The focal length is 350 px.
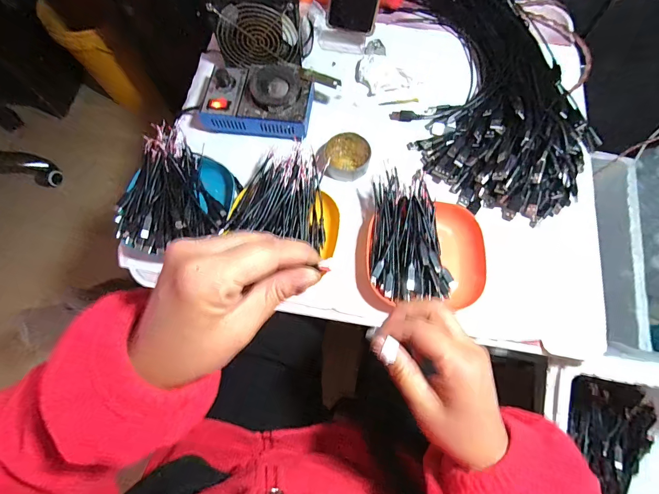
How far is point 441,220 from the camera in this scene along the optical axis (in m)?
0.451

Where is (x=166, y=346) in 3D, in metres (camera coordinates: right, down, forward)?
(-0.089, 0.055, 0.191)

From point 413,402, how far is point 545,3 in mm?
684

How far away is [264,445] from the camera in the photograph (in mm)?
402

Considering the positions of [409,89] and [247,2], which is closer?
[247,2]

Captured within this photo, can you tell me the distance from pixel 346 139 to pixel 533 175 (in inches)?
9.67

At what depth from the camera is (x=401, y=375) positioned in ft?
0.875

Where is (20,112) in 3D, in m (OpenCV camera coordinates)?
(-1.036, -0.452, 1.168)

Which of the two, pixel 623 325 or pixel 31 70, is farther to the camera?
pixel 31 70

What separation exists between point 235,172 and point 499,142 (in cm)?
45.8

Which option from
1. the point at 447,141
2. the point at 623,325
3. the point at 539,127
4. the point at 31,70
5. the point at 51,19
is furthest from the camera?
the point at 31,70

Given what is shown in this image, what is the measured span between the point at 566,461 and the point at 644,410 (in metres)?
0.386

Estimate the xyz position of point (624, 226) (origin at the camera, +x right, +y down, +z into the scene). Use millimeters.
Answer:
(643, -44, 759)

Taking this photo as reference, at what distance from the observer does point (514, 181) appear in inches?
17.33

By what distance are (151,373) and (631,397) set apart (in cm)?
64.1

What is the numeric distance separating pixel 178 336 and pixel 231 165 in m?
0.530

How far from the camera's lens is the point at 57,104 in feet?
3.988

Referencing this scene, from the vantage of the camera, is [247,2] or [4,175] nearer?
[247,2]

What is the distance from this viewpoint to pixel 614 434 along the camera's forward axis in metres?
0.502

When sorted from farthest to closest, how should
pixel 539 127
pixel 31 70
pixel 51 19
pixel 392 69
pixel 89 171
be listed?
pixel 89 171
pixel 31 70
pixel 51 19
pixel 392 69
pixel 539 127

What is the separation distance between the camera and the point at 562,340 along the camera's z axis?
428mm

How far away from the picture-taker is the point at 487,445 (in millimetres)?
254

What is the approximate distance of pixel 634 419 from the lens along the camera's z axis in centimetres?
50.2
